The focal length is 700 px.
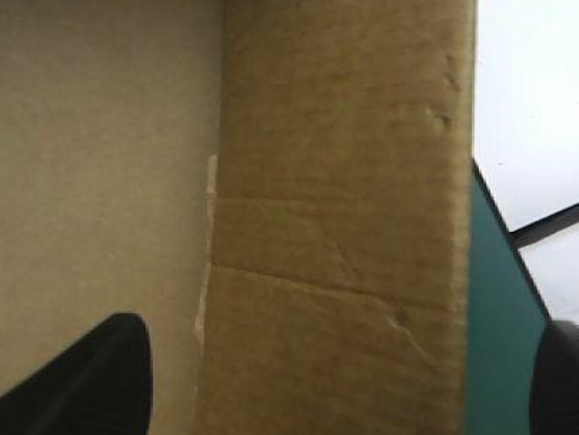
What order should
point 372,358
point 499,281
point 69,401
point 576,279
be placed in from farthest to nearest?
1. point 576,279
2. point 499,281
3. point 372,358
4. point 69,401

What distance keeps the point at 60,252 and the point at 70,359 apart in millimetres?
172

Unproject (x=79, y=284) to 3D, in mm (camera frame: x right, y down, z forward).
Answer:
(-76, 24, 265)

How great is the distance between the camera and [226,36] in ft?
0.777

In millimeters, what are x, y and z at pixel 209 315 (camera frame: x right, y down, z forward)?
(-26, 31, 231)

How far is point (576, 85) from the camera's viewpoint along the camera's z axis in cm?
35.2

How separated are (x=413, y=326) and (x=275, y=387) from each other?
0.055 meters

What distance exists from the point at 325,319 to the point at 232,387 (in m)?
0.048

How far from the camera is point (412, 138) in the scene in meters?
0.167

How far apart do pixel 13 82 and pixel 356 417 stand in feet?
0.596

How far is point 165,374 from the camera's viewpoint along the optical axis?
26.1 cm

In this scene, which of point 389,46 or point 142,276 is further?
point 142,276

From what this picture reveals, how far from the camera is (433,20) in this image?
0.541 ft

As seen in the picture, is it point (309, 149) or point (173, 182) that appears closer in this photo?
point (309, 149)

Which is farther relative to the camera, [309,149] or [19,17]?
[19,17]

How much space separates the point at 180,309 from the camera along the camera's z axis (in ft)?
0.859

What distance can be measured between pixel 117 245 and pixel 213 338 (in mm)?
60

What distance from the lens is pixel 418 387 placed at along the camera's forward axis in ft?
0.523

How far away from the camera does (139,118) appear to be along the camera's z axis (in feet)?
0.871

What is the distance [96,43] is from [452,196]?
0.167 metres

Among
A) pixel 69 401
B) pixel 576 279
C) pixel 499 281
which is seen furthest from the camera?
pixel 576 279

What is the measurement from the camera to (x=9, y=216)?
0.268 meters

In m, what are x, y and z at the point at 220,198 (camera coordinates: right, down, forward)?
(-0.022, -0.006, 0.233)
